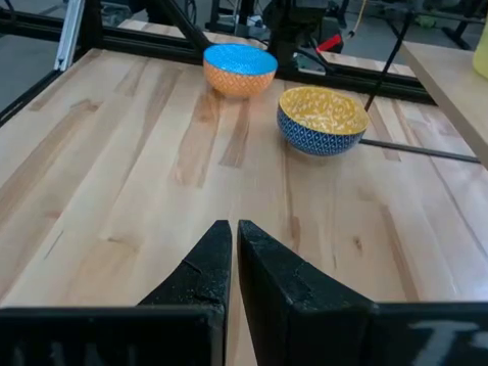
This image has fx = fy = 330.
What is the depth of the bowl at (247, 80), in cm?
54.4
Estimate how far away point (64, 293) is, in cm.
27.2
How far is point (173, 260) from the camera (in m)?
0.307
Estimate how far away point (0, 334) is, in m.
0.035
